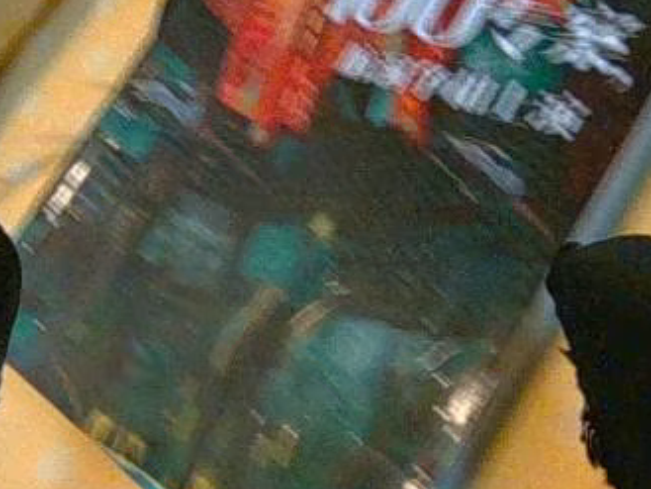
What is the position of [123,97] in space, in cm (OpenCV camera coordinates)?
(-6.0, -4.4, 23.3)

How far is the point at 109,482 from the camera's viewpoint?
187 mm

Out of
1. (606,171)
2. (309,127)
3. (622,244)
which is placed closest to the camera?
(622,244)

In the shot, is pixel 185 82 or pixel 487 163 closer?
pixel 487 163

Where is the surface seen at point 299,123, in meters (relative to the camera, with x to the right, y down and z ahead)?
(-0.007, -0.030, 0.200)

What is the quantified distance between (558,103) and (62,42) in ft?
0.537

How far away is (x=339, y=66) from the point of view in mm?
200

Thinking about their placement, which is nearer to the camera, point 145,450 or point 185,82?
point 145,450

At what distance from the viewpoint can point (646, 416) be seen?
8.9 cm

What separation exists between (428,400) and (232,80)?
0.341 ft

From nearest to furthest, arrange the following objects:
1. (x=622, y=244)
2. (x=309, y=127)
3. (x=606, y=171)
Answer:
(x=622, y=244), (x=606, y=171), (x=309, y=127)

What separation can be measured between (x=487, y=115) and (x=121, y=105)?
4.38 inches

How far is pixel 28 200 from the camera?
0.774ft

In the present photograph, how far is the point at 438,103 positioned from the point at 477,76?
1.0cm

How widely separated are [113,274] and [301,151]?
2.35 inches

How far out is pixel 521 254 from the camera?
0.526ft

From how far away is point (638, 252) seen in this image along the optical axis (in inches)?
3.74

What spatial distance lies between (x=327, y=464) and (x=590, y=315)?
0.078m

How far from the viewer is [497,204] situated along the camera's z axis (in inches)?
6.55

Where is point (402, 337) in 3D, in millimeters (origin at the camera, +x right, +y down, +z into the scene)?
(15, 18, 165)

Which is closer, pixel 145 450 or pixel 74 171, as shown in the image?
pixel 145 450

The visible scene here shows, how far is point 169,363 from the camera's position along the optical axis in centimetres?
18.9

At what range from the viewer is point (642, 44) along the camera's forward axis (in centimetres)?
16.7
